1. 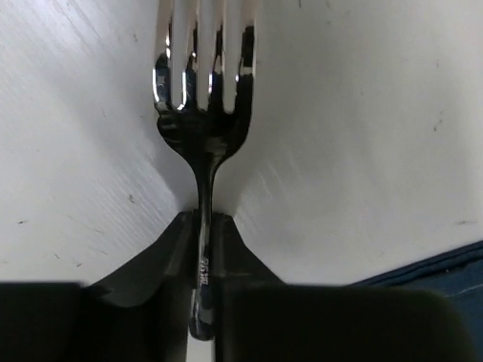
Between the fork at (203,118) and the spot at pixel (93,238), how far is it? Measured point to point, the spot at pixel (93,238) and the fork at (203,118) are 79 mm apart.
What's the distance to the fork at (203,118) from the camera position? From the lens, the fork at (203,118) is about 110 mm away.
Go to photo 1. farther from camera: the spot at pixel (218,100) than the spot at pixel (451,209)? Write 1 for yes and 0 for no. 0
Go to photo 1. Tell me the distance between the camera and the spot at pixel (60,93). The spot at pixel (60,93) lies at roughly 113 mm from the camera.
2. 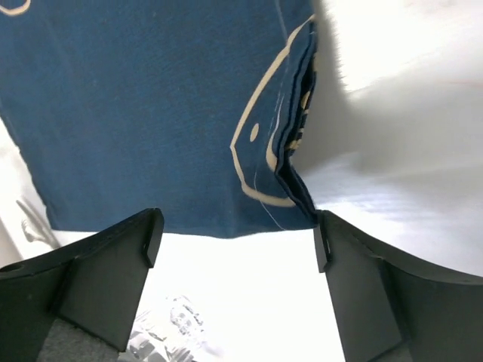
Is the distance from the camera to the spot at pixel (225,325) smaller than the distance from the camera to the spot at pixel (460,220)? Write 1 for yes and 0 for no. 0
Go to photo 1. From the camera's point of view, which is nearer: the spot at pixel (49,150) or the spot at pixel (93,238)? Between the spot at pixel (49,150) and the spot at pixel (93,238), the one more in the foreground is the spot at pixel (49,150).
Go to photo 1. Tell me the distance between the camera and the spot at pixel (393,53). The spot at pixel (393,53) sits 109 mm from the camera.
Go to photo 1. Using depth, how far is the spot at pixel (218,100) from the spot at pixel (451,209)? The distance separating the spot at pixel (218,100) and the spot at pixel (451,209) is roughly 103 mm.
